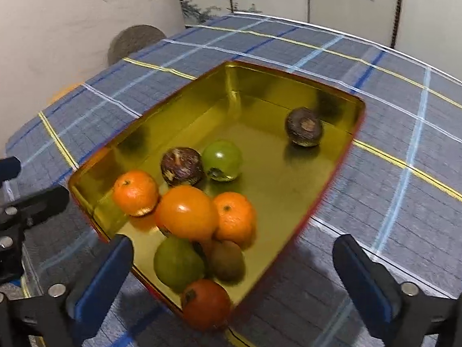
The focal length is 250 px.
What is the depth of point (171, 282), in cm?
14.5
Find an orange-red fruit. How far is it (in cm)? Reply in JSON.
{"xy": [206, 302], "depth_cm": 12.8}
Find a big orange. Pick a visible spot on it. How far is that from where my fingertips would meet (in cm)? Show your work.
Where the fingertips would meet: at (234, 234), depth ≈ 12.9 cm
Big orange: at (185, 212), depth ≈ 14.9 cm
Forward = object depth − fingertip depth = 14.9 − 12.9 = 2.0 cm
Right of the fingertips ≈ -2.9 cm
Down from the fingertips ≈ -0.8 cm
Total distance = √(forward² + right² + down²) = √(2.0² + (-2.9)² + (-0.8)²) = 3.6 cm
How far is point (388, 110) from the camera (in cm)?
27.7
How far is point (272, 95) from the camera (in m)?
0.289
